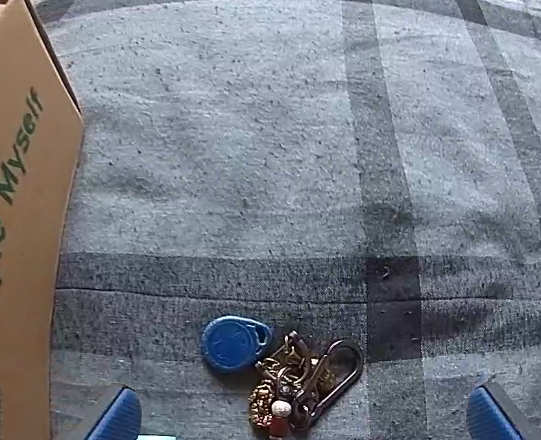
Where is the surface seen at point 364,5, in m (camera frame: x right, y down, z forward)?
(0.077, -0.193, 0.312)

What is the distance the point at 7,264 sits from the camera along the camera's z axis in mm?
150

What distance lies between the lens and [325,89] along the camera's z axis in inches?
10.11

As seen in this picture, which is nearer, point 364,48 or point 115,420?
point 115,420

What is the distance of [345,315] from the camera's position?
0.186 m

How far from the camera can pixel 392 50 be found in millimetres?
280

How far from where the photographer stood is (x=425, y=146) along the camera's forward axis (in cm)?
23.3

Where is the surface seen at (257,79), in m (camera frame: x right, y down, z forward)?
(-0.010, -0.096, 0.261)

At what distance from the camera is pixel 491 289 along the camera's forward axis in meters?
0.186

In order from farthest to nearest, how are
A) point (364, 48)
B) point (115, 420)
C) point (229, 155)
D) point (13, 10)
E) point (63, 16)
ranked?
1. point (63, 16)
2. point (364, 48)
3. point (229, 155)
4. point (13, 10)
5. point (115, 420)

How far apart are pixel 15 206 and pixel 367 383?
0.185 metres

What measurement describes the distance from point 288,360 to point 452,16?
1.089 ft

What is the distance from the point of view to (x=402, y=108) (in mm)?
249

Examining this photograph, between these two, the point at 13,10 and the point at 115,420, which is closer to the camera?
the point at 115,420

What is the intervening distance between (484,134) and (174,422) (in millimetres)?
256

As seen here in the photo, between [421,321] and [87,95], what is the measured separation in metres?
0.262

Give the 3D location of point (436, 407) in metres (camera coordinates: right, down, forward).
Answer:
(0.077, 0.086, 0.160)

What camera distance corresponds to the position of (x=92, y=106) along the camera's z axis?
25.3cm

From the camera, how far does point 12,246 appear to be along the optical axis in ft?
0.510

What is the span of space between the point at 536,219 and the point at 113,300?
0.246 meters

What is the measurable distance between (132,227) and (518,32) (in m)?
0.382

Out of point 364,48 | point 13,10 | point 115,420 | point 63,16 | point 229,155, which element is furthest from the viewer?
point 63,16

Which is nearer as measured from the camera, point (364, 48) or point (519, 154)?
point (519, 154)
